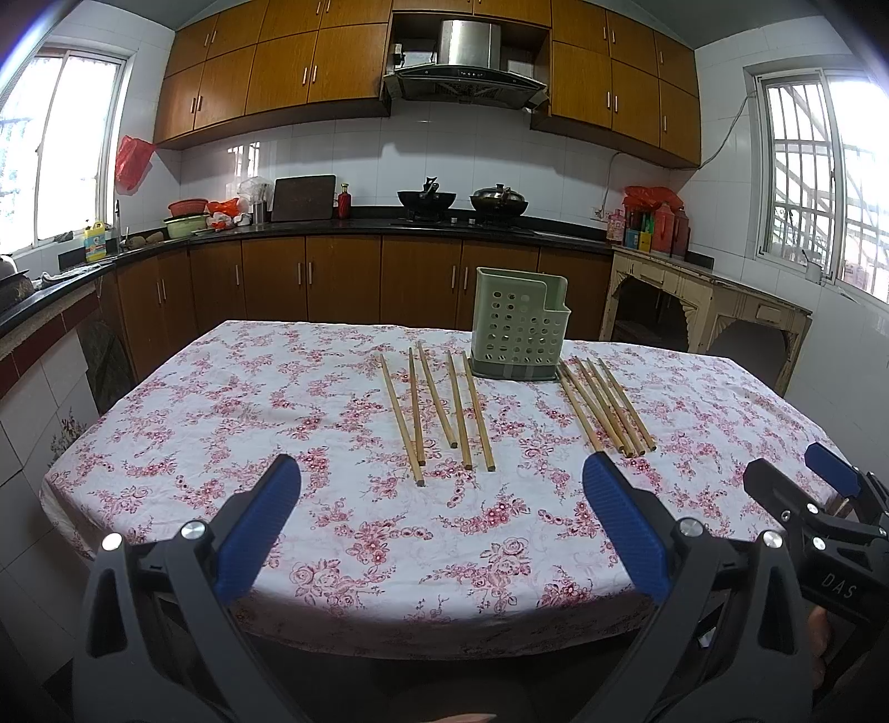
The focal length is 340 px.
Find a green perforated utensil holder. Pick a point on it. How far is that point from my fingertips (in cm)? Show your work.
Where the fingertips would meet: at (443, 452), depth ~ 13.1 cm
Green perforated utensil holder: at (518, 324), depth ~ 44.6 cm
Ahead = object depth - fingertip depth = 44.6 - 13.1 = 31.5 cm
Right of the fingertips ~ 9.9 cm
Down from the fingertips ~ -8.6 cm
Straight-line distance = sqrt(ahead**2 + right**2 + down**2) = sqrt(31.5**2 + 9.9**2 + (-8.6)**2) = 34.1 cm
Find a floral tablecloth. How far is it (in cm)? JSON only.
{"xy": [333, 528], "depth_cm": 22.8}
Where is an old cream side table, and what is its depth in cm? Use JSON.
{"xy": [722, 296], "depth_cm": 83.3}
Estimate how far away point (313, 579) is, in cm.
18.5
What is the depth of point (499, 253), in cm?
156.8
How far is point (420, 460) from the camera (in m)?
0.309
